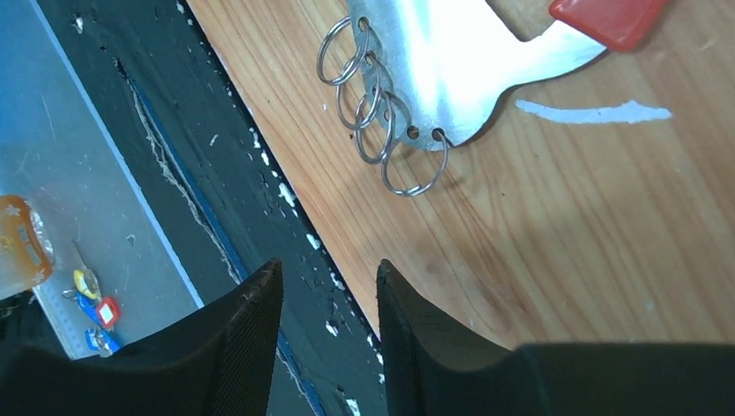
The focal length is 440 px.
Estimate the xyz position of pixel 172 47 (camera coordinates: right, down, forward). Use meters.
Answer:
(-0.093, -0.076, 0.204)

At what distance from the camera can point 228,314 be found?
0.092 m

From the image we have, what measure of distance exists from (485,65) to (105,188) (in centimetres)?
28.4

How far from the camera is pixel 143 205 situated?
272mm

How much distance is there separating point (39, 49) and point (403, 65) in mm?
299

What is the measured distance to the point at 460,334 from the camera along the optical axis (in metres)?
0.083

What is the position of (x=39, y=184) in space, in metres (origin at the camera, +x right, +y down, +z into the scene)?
(-0.308, -0.022, 0.395)

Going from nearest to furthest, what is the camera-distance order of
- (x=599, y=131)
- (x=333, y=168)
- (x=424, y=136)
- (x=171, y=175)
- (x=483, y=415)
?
1. (x=483, y=415)
2. (x=599, y=131)
3. (x=424, y=136)
4. (x=333, y=168)
5. (x=171, y=175)

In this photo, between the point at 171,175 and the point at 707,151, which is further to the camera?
the point at 171,175

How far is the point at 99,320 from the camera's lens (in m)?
0.399

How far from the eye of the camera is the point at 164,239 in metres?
0.271

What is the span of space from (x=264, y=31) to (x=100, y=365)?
15.1cm

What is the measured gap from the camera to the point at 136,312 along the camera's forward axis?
0.344m

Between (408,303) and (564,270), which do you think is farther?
(564,270)

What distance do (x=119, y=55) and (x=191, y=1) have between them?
76 millimetres

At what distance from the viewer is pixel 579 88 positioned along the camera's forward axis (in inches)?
4.30

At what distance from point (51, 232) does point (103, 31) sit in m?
0.283

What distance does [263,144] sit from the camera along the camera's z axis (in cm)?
18.9

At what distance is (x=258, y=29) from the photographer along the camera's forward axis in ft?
0.548

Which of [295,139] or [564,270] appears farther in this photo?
[295,139]

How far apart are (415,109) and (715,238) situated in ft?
0.264

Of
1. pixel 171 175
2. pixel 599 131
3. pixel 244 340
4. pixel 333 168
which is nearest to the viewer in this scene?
pixel 244 340

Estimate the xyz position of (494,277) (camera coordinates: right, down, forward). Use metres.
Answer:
(0.040, 0.022, 0.141)
